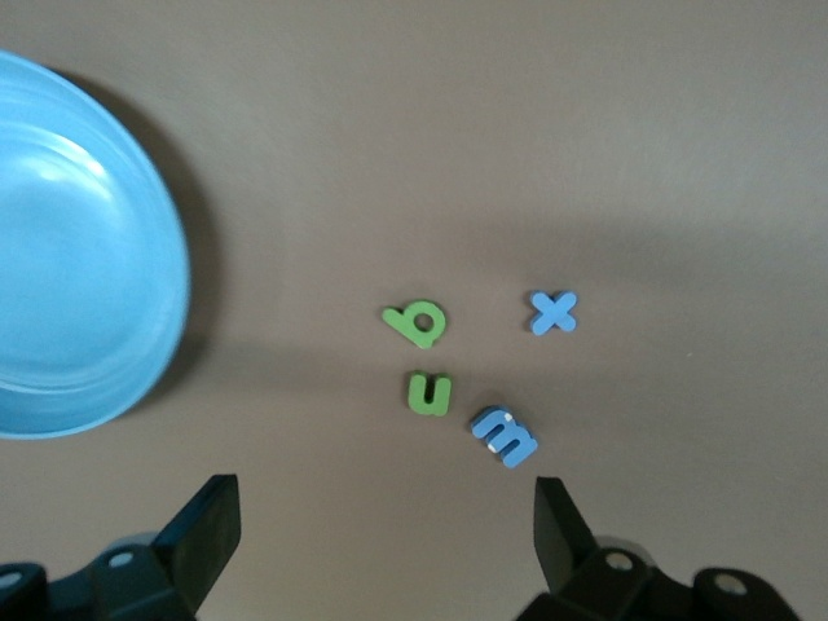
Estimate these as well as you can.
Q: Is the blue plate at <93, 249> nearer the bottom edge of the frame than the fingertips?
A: Nope.
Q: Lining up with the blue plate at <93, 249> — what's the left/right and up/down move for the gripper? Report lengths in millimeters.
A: Correction is 166 millimetres to the left and 89 millimetres up.
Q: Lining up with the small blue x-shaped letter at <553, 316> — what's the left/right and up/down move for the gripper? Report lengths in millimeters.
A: Correction is 84 millimetres to the right and 52 millimetres up.
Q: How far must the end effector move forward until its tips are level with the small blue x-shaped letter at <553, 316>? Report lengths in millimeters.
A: Estimated 117 millimetres.
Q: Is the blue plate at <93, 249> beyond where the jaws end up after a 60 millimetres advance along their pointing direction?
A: yep
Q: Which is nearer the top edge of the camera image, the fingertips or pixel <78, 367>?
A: Pixel <78, 367> is closer to the top edge than the fingertips.
